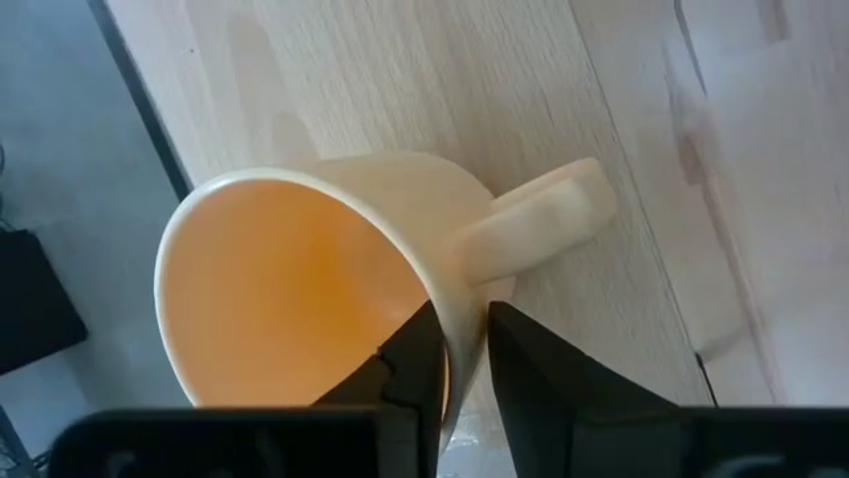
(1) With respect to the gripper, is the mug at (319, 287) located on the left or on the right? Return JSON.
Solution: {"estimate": "left"}
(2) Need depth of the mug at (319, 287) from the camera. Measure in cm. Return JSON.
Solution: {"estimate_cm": 15.7}
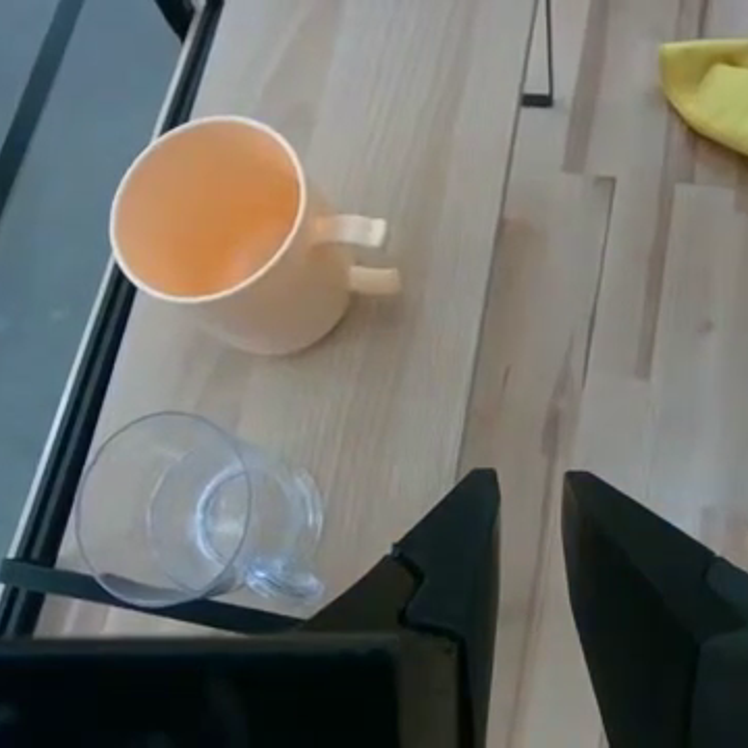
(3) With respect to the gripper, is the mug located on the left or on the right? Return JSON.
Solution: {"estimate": "left"}
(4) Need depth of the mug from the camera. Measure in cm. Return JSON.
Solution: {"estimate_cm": 31.7}
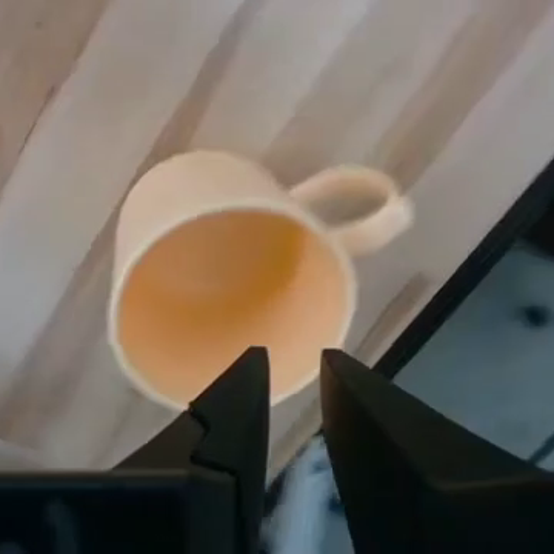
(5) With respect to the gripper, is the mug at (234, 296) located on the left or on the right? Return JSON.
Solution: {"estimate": "left"}
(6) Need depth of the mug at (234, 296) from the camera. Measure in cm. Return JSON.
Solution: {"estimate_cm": 25.5}
